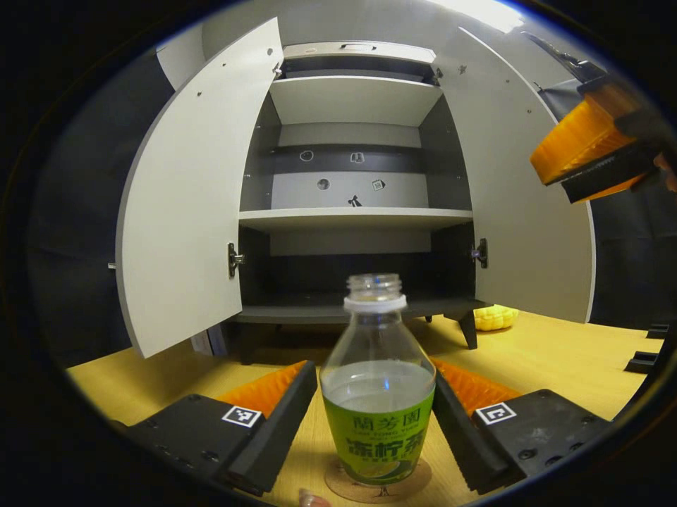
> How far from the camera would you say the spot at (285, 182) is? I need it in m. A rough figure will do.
The spot at (285, 182) sits about 0.68m away.
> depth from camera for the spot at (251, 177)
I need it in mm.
Approximately 474mm.
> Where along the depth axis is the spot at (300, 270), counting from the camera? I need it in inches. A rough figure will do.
The spot at (300, 270) sits about 25in away.
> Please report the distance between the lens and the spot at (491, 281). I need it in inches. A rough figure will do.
Around 13in.
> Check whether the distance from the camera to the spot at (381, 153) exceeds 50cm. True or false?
True
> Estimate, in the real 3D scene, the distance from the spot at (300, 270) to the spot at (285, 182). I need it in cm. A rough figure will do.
It's about 32cm.
